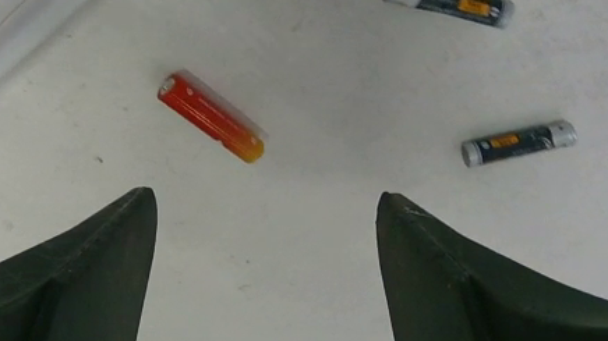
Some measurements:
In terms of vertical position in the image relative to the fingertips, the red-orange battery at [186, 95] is further up.
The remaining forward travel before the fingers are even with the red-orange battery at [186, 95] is 4.4 cm.
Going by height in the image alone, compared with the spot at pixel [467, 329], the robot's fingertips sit higher.
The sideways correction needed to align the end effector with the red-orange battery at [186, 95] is 2.6 cm left.
